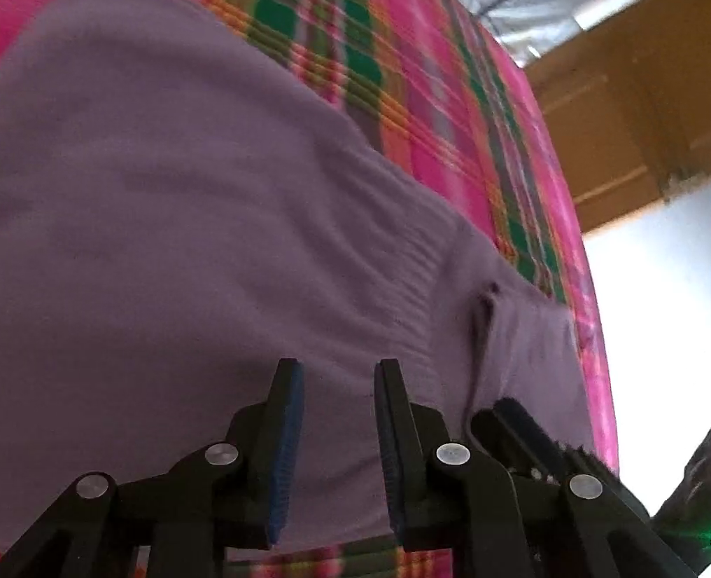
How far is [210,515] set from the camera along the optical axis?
0.212 ft

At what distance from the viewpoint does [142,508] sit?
0.067 meters

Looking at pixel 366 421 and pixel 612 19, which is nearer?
pixel 366 421

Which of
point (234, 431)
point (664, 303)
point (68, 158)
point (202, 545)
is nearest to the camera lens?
point (202, 545)

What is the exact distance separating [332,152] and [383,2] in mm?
274

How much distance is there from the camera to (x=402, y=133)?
282 mm

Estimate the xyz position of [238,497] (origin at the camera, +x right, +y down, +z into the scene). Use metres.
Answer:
(-0.022, 0.040, 0.073)

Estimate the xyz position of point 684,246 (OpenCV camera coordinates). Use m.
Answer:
(1.245, -0.133, 1.281)

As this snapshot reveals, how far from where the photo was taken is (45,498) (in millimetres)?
83

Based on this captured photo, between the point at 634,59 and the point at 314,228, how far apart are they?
6.275 feet

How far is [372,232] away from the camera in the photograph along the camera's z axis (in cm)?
19.4

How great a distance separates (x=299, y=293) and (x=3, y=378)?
0.106m

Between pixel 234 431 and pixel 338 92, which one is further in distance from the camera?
pixel 338 92

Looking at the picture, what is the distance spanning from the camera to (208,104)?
15.2 cm

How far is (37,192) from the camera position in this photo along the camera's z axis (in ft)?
0.336

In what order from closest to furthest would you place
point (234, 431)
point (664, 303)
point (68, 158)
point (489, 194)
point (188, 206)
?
point (234, 431)
point (68, 158)
point (188, 206)
point (489, 194)
point (664, 303)

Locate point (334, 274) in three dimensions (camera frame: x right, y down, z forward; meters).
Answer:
(-0.008, -0.006, 0.172)

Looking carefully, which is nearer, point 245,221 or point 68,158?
point 68,158

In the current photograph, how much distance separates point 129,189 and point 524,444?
0.730 ft

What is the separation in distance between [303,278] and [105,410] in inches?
3.39

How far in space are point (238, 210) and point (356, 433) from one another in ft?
0.305

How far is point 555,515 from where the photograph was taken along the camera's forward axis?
0.069 m

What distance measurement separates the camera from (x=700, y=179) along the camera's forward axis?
1065 mm
